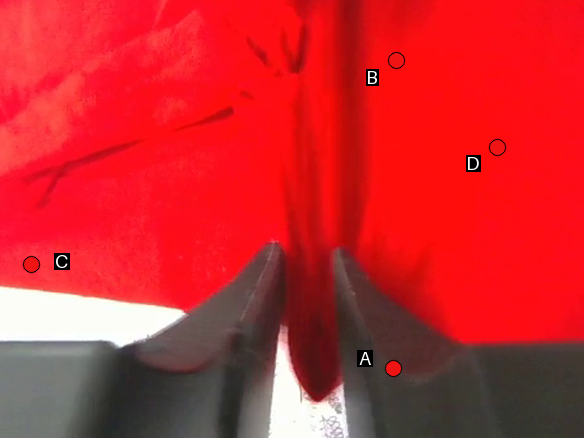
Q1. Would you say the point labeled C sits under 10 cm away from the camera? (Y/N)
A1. N.

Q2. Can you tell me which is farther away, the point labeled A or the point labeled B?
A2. point labeled B

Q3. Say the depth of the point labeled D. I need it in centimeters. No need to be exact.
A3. 14

